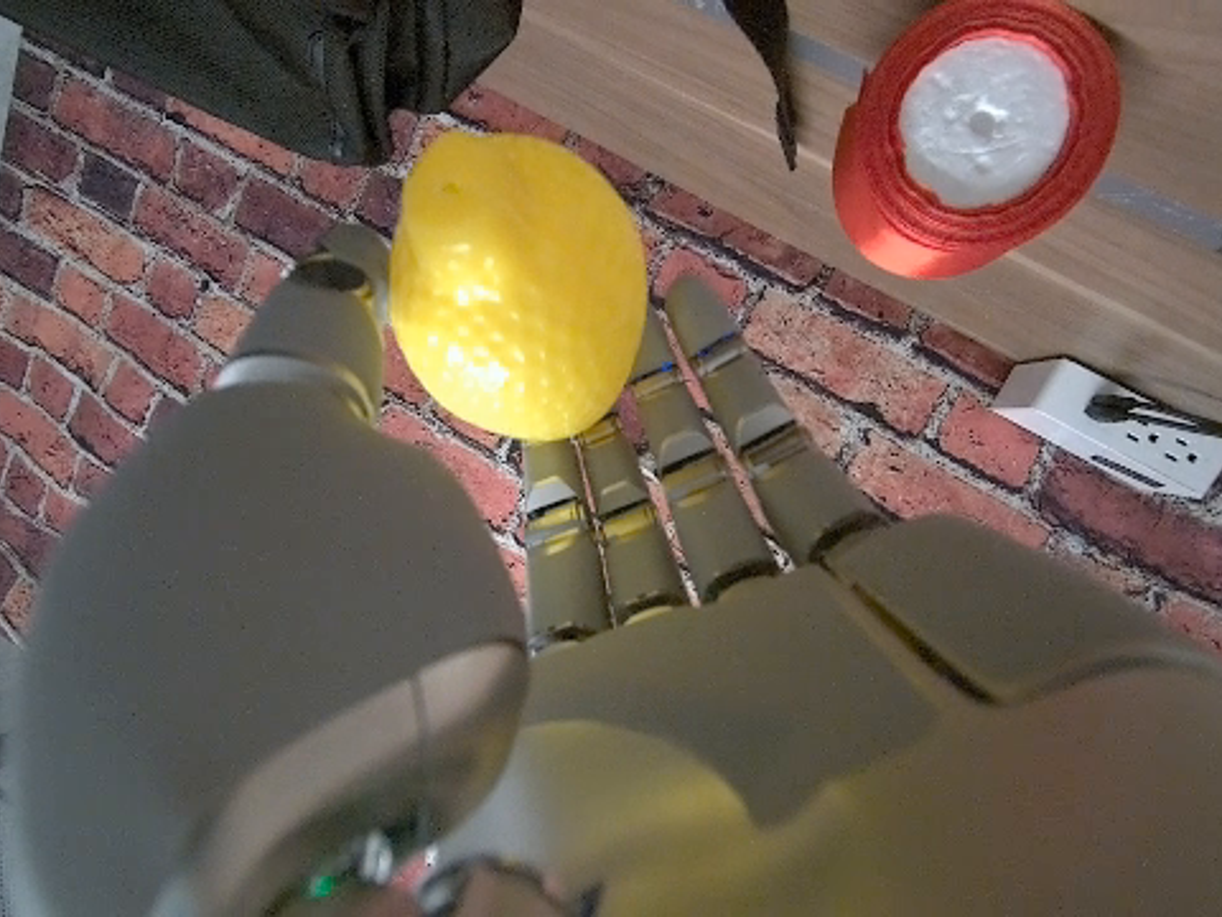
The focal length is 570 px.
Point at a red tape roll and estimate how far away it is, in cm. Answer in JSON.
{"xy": [922, 240], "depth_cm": 22.3}
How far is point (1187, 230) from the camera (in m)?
0.271
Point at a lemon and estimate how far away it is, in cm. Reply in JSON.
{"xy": [520, 271], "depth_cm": 10.9}
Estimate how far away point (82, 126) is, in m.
0.736
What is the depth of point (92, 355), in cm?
76.9
